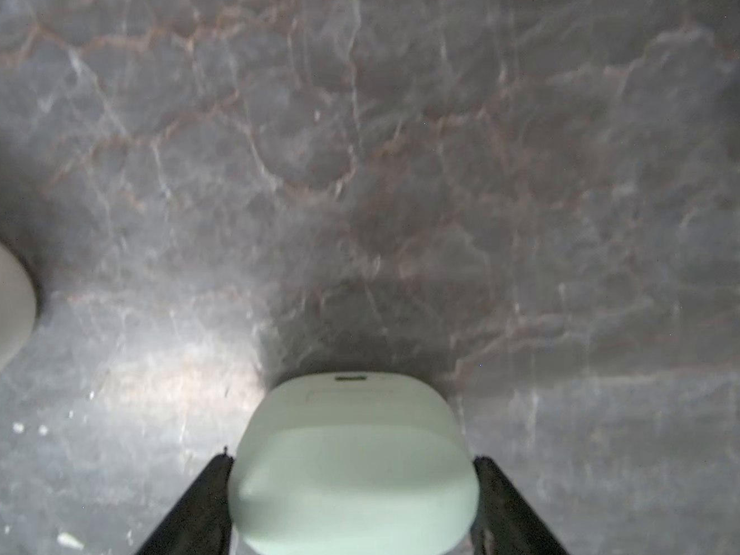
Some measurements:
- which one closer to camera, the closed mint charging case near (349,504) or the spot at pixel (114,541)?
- The closed mint charging case near (349,504).
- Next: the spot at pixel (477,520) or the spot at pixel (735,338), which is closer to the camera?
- The spot at pixel (477,520).
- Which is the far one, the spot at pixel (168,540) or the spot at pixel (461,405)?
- The spot at pixel (461,405).
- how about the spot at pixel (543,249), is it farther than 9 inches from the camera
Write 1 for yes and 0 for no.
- 0
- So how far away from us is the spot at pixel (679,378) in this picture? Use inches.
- 4.4 inches.
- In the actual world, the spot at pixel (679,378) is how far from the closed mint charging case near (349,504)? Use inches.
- 3.9 inches.
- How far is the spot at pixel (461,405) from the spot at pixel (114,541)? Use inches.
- 5.1 inches.
